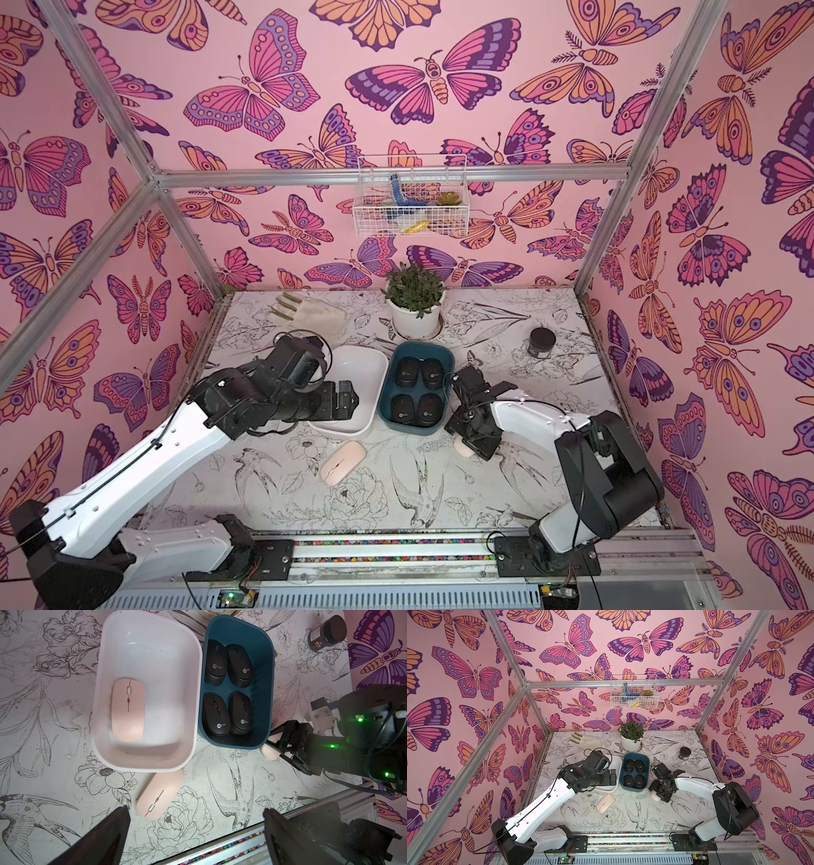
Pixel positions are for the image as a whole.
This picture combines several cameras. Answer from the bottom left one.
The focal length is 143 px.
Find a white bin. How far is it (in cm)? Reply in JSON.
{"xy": [154, 660], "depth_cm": 30.3}
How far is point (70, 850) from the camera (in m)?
0.06
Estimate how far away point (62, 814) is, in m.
0.25
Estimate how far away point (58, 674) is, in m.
0.25
